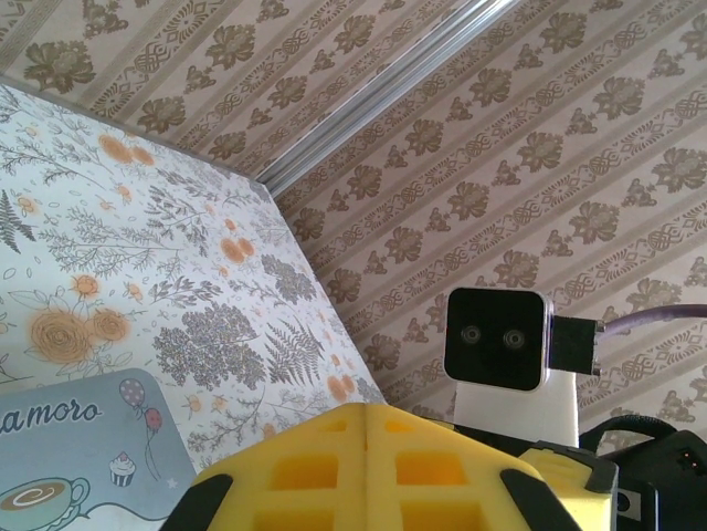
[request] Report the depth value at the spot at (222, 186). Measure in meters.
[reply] The camera is 0.667 meters from the spot at (222, 186).
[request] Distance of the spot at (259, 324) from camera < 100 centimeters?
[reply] Yep.
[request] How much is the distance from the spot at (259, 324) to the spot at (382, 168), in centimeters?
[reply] 39.8 centimeters
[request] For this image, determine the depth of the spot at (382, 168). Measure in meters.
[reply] Its depth is about 0.791 meters.
